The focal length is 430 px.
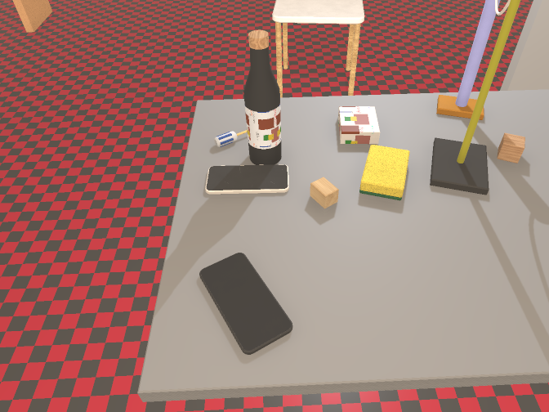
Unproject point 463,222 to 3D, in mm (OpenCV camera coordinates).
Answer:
(299, 27, 674)

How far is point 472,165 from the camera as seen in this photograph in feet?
2.460

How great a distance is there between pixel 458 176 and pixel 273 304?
15.71 inches

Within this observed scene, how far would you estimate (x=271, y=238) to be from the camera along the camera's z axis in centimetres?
66.4

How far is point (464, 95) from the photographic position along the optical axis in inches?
34.09

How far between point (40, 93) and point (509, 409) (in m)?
2.667

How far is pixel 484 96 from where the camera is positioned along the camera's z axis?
66.1 cm

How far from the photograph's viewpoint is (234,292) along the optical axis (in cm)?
58.7

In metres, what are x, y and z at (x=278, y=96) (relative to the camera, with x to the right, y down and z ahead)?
(0.007, -0.179, 0.710)

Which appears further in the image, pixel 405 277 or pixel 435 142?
pixel 435 142

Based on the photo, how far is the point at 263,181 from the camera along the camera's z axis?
0.748 metres

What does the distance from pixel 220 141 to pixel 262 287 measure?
0.339 meters

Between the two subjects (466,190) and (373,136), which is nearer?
(466,190)

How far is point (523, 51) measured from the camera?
1.687 m

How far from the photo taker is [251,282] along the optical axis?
1.960 feet

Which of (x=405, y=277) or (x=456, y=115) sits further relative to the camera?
(x=456, y=115)

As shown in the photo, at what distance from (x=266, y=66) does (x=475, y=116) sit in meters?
0.345
